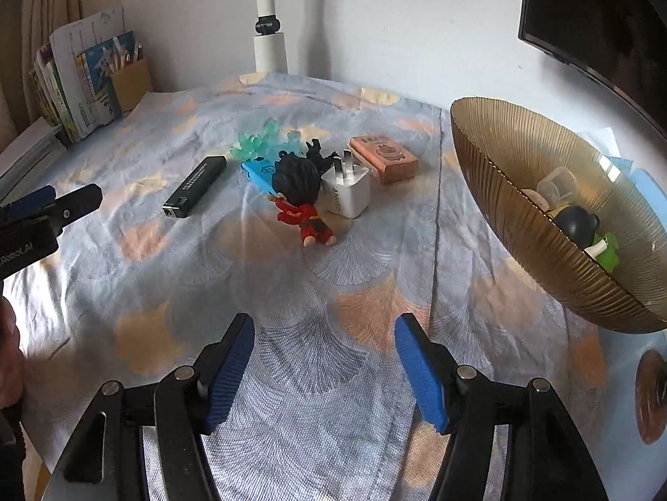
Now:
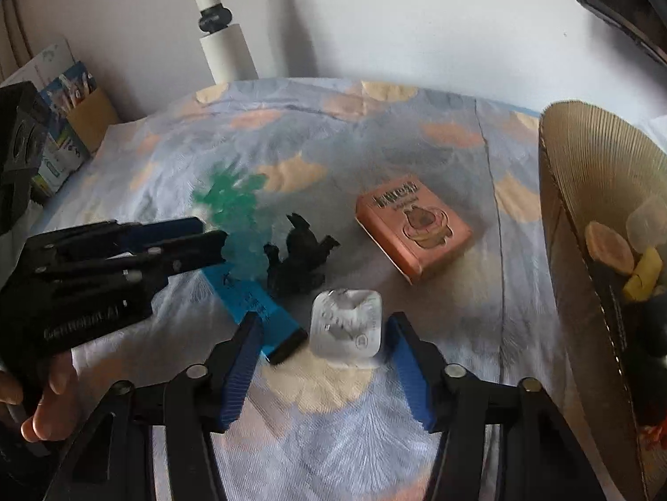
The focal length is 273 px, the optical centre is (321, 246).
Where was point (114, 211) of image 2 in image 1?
[157, 145]
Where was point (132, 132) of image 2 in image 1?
[169, 99]
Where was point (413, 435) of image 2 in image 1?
[380, 251]
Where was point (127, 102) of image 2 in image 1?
[166, 76]
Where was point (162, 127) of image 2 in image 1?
[203, 97]
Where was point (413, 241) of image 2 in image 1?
[381, 156]
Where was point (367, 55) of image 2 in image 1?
[368, 72]
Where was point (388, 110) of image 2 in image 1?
[377, 108]
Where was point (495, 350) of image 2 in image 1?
[432, 217]
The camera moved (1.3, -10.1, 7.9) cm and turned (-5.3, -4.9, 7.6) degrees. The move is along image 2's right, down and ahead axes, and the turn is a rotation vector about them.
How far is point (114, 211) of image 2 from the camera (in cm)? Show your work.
Match in image 1: (157, 145)
Lens distortion: too large to triangulate
Depth by eye ≈ 23.5 cm
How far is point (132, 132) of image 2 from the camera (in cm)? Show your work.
Match in image 1: (169, 99)
Lens distortion: too large to triangulate
Depth by eye ≈ 33.9 cm
